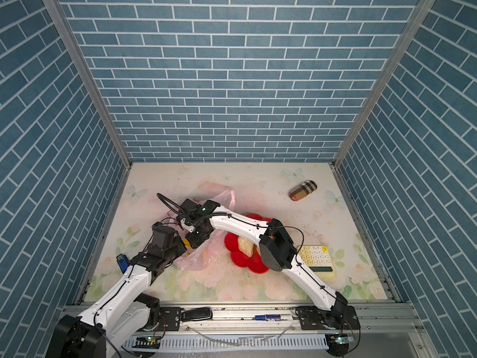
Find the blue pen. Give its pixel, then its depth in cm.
(275, 317), 74.7 cm
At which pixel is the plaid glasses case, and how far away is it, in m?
(308, 186), 1.092 m
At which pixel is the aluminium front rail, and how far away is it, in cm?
(186, 331), 73.3 cm
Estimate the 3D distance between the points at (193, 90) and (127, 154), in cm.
55.1
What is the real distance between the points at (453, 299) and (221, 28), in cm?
112.1
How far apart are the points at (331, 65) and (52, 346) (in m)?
1.16
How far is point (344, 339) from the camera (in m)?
0.72
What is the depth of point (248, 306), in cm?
78.8
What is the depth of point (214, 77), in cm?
90.1
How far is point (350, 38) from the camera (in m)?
0.80
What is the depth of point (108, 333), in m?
0.45
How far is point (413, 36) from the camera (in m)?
0.77
